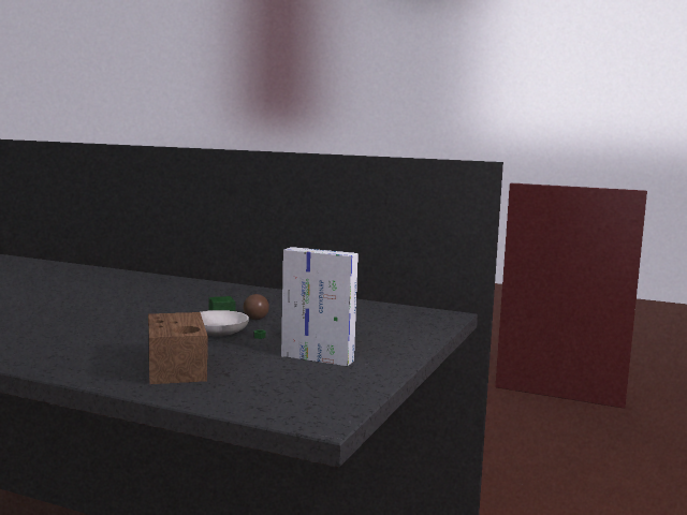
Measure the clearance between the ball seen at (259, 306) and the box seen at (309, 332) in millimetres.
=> ~185 millimetres.
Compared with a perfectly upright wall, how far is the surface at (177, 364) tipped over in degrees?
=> ~0°.
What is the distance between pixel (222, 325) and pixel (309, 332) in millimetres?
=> ~174 millimetres.
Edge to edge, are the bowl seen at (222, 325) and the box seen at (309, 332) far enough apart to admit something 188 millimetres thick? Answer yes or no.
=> No.
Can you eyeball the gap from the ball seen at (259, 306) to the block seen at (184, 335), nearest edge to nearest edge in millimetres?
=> ~204 millimetres.
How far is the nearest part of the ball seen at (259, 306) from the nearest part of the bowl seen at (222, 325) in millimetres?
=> ~35 millimetres.
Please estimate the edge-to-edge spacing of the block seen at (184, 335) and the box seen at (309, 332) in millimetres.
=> ~122 millimetres.
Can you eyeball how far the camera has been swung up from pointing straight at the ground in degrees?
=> ~80°.
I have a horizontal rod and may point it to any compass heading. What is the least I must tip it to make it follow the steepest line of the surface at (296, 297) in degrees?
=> ~90°.
